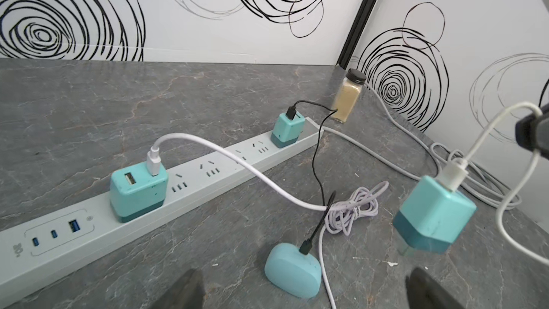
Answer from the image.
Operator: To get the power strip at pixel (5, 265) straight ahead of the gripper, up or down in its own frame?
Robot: down
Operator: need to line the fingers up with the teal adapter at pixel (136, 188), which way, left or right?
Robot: left
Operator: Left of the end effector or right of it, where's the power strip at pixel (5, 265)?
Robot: left
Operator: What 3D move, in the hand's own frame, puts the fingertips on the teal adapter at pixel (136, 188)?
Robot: 14.0 cm to the left / 5.0 cm down / 10.9 cm forward
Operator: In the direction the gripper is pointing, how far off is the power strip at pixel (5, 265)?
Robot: 6.1 cm
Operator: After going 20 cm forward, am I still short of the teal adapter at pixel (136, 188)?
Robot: no
